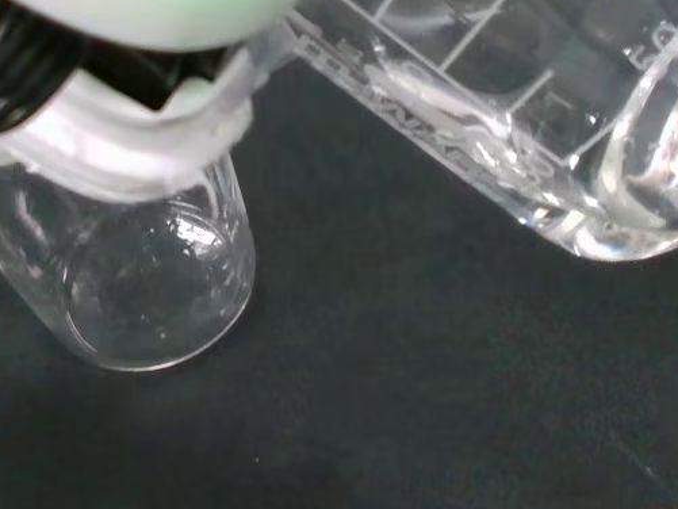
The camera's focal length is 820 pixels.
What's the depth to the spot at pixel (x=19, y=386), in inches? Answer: 9 in
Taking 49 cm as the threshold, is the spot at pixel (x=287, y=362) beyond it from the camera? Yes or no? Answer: No
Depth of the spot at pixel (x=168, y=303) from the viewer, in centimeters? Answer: 21 cm
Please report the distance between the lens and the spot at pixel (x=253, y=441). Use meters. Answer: 0.21 m
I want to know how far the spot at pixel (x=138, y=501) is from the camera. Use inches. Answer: 8 in
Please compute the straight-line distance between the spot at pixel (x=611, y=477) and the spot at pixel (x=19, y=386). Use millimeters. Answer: 157 mm
